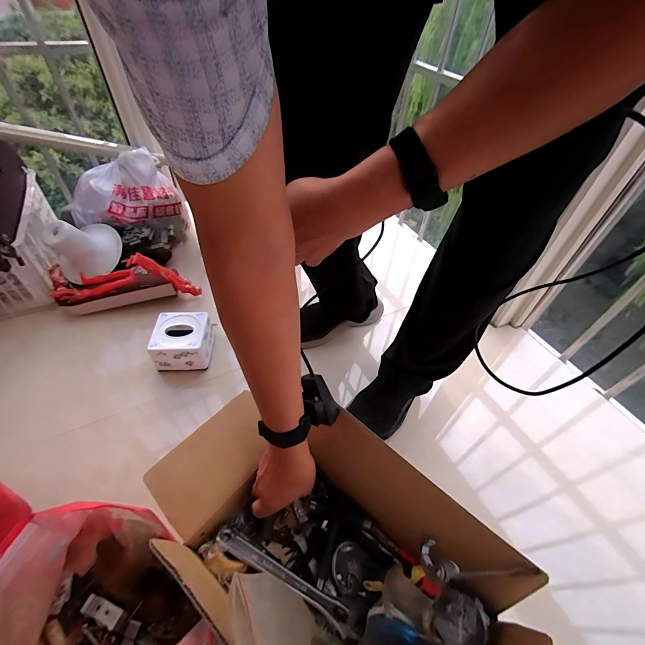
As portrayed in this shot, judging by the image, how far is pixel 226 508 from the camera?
463mm

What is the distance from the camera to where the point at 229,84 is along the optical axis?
0.565ft

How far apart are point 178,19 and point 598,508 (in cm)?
128.0

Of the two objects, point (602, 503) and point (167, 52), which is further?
point (602, 503)

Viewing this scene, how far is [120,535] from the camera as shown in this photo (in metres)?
0.49

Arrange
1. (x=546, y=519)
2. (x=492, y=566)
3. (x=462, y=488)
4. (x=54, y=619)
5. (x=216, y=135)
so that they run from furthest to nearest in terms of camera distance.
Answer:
(x=462, y=488)
(x=546, y=519)
(x=54, y=619)
(x=492, y=566)
(x=216, y=135)

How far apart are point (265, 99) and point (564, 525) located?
1.36 metres

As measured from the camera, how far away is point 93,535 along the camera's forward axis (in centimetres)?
49.7

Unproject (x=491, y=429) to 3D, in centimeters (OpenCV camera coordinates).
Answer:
(60.4, 38.4, 115.8)

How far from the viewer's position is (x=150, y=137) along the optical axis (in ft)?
3.06

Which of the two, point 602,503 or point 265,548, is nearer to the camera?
point 265,548

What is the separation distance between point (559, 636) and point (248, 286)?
1640mm

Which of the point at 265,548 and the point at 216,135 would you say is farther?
the point at 265,548

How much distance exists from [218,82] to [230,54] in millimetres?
14

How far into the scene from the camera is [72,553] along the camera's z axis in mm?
468

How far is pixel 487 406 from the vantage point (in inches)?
45.27

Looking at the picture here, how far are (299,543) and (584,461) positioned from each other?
849 millimetres

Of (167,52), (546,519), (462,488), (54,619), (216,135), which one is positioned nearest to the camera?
(167,52)

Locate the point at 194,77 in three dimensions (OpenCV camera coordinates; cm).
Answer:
(-6.5, -12.5, 16.5)

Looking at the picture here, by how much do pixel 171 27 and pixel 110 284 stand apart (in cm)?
76.0

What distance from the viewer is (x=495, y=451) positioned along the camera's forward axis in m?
1.17

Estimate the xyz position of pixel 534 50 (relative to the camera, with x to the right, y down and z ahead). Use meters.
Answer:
(0.141, -0.180, 0.215)

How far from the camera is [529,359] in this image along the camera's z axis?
3.092ft
